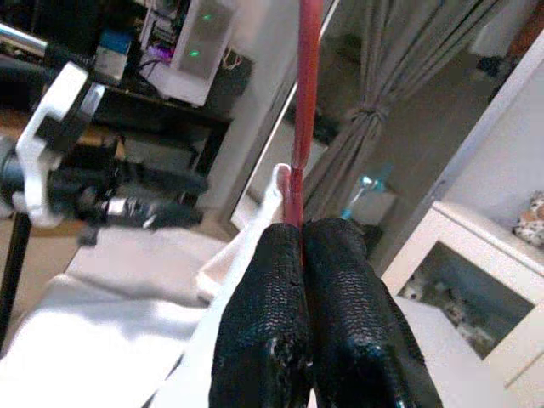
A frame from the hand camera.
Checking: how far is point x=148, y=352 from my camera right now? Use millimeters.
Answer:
319 mm
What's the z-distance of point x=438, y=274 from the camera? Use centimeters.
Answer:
90.8 cm
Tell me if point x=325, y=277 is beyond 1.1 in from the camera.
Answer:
yes
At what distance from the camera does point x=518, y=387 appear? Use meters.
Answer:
0.766 m
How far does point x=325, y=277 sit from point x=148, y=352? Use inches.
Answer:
12.2 in
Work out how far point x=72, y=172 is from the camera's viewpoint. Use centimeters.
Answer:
24.5 cm
